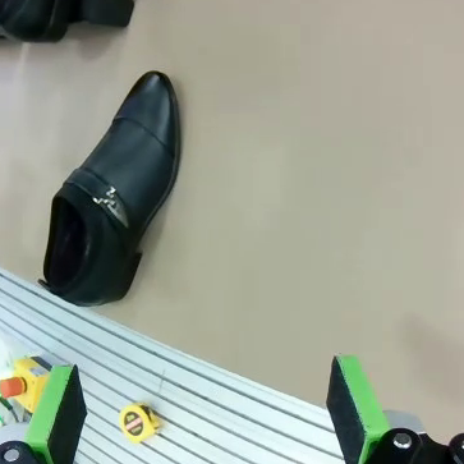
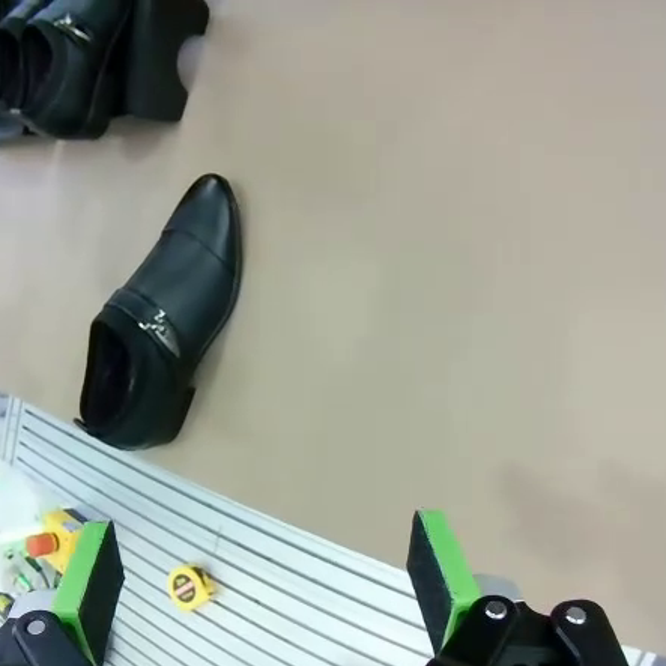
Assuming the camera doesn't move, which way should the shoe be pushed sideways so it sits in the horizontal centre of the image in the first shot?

right

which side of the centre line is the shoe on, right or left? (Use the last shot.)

left

